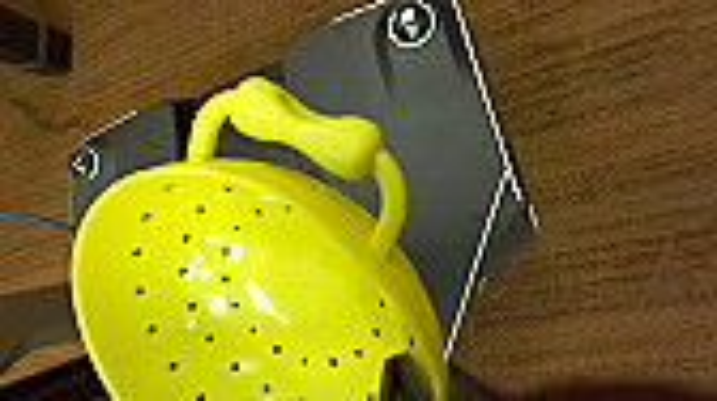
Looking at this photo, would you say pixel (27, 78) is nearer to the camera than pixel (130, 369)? no
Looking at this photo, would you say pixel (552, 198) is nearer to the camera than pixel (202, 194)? no
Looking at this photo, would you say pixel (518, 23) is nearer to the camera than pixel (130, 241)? no
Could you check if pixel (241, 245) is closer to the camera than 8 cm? no
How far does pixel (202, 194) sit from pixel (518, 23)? around 62.4 cm
